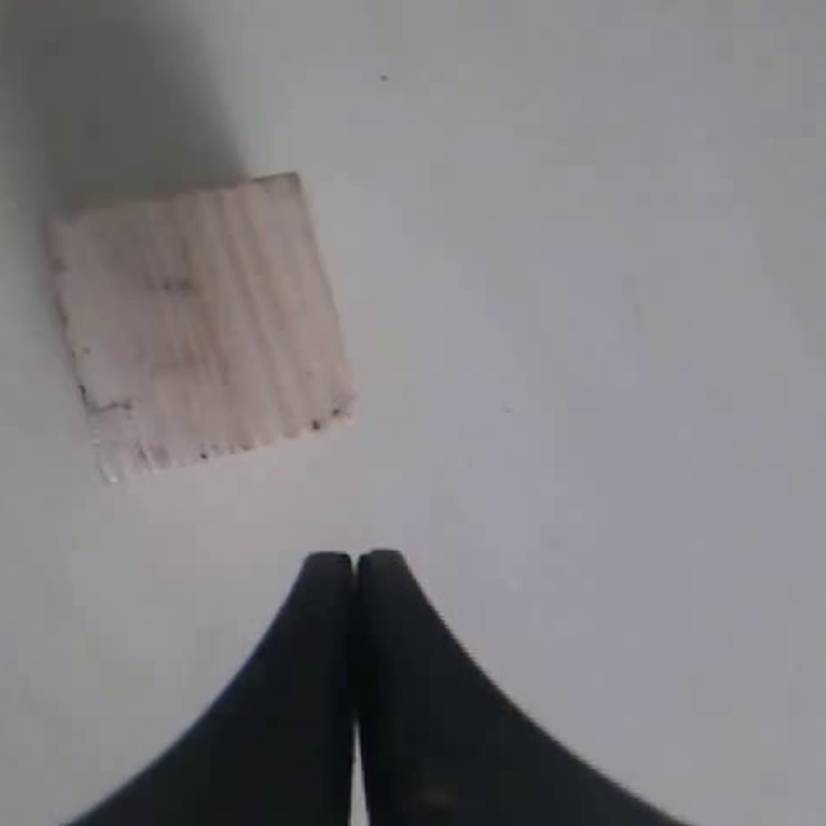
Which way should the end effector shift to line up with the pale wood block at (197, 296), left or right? left
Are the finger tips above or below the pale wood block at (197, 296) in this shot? below
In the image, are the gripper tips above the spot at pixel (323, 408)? no
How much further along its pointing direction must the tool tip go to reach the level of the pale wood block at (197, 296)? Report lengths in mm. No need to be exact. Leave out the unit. 49
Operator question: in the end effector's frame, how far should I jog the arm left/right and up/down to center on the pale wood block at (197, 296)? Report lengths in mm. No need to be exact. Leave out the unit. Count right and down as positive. -28, -34
